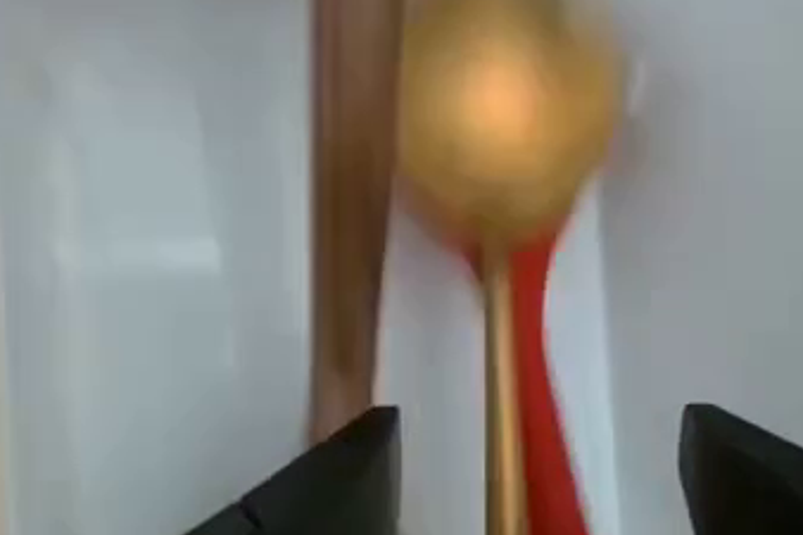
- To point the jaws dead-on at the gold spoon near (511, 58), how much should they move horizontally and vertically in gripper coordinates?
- Left 0.2 centimetres; up 4.8 centimetres.
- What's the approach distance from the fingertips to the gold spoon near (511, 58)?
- About 5.8 centimetres.
